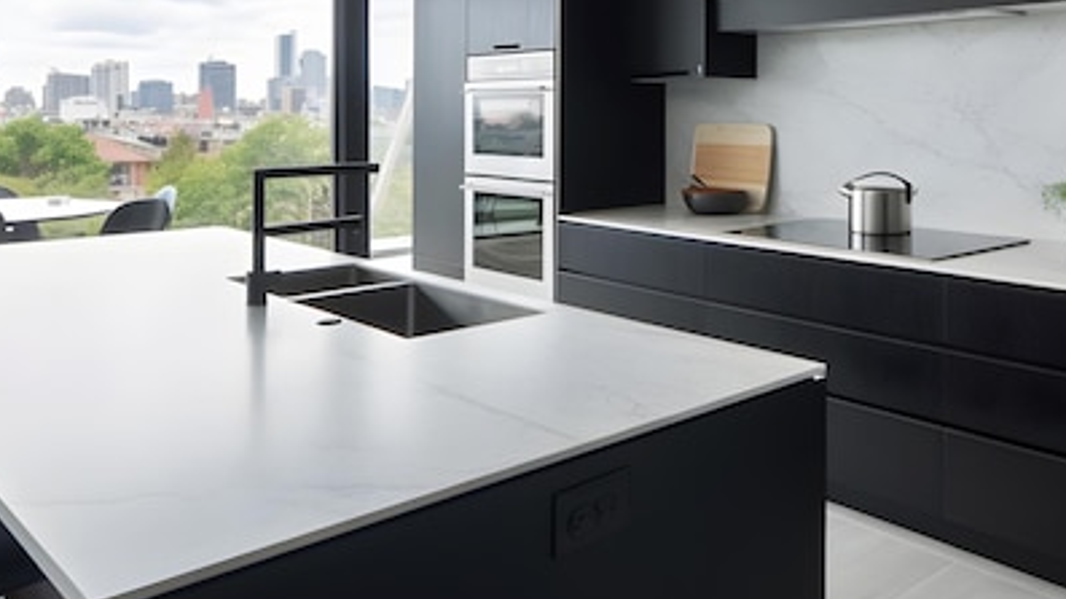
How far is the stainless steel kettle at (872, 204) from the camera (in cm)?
333.4
